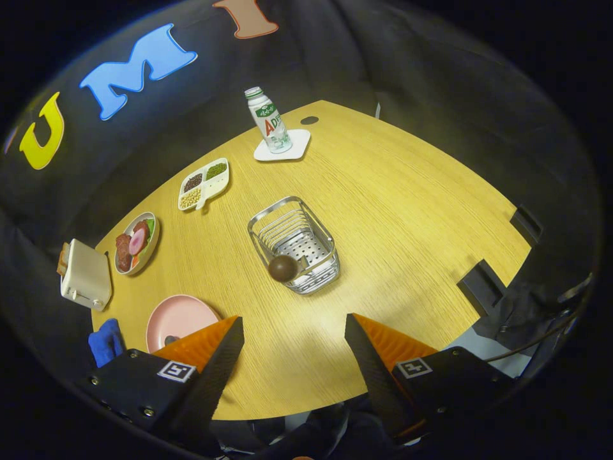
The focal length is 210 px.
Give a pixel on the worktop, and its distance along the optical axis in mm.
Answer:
(406, 211), 313 mm

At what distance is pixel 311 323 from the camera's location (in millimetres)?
250

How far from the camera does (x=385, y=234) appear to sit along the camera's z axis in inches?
11.81

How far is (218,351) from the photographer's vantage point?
0.086 metres

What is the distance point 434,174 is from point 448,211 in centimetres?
10.0

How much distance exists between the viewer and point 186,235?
393mm

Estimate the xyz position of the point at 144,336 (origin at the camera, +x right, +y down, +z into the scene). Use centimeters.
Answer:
(-32.4, 24.4, 27.2)

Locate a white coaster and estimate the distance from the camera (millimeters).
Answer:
[297,145], 463 millimeters

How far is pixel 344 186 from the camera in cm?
37.0

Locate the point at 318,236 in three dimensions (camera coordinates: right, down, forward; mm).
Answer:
(17, 9, 289)

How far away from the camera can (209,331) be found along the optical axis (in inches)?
4.17

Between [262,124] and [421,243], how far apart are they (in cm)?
40.8

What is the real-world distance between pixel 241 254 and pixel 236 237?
0.135 ft

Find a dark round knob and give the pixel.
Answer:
(283,268)

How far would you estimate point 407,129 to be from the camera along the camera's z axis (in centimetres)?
58.4

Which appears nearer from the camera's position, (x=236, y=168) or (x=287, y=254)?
(x=287, y=254)

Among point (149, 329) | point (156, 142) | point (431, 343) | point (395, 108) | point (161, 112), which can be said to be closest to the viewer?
point (431, 343)

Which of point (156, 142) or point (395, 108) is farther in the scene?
point (395, 108)

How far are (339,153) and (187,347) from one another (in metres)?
0.455

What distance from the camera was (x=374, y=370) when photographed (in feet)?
0.253
